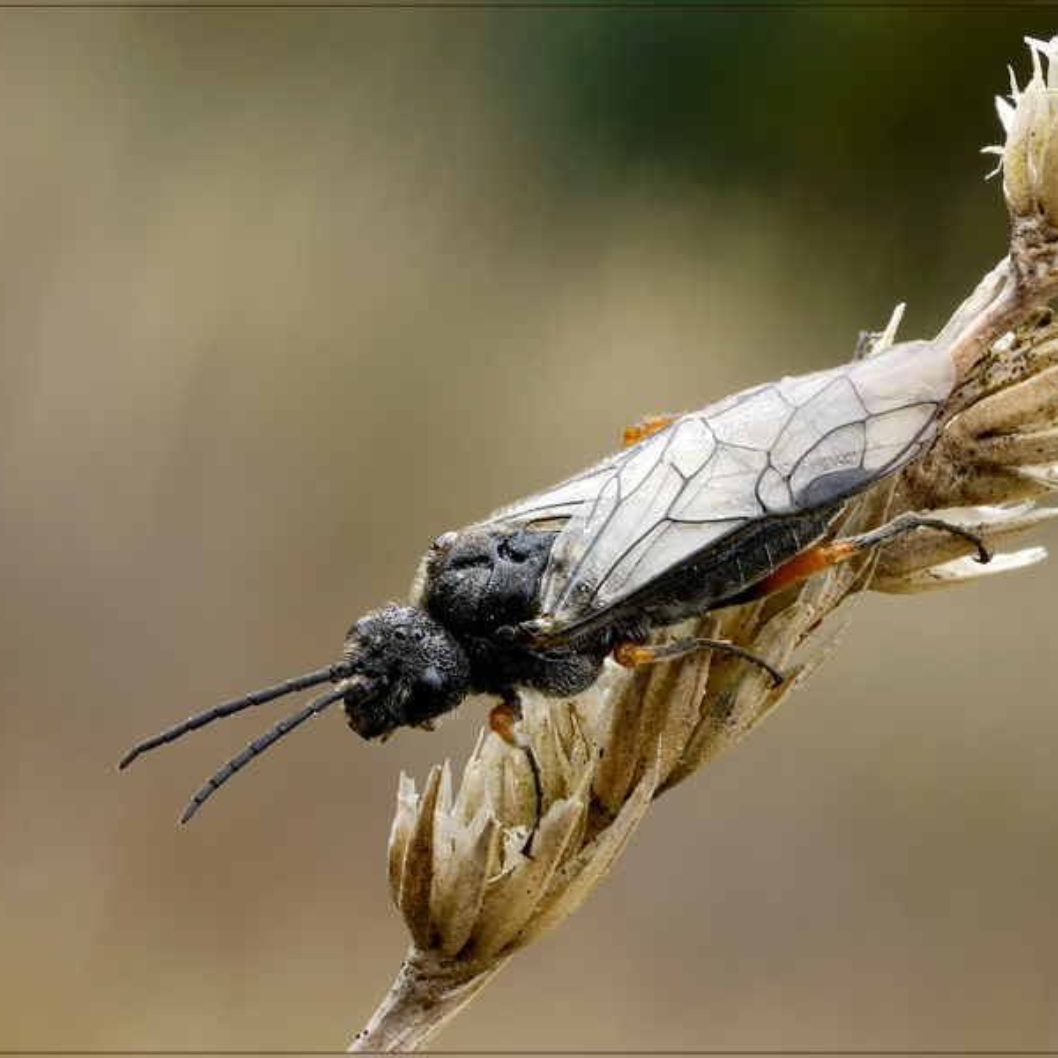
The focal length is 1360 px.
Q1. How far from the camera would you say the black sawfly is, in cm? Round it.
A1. 2 centimeters.

